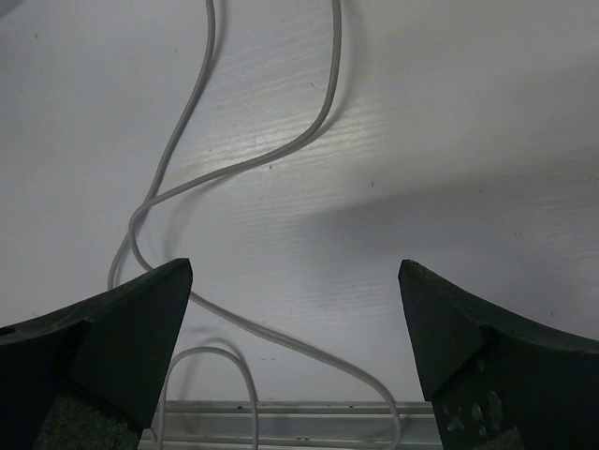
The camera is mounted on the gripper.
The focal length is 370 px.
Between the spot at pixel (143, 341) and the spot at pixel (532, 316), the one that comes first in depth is the spot at pixel (143, 341).
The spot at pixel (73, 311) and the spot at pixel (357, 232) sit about 147 mm from each other.
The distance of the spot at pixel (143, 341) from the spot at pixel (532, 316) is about 185 mm.
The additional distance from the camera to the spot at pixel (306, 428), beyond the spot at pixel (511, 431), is 182 mm.
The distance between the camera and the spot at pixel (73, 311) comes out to 91 mm.
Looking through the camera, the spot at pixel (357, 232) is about 208 mm away.
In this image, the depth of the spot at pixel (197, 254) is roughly 245 mm.
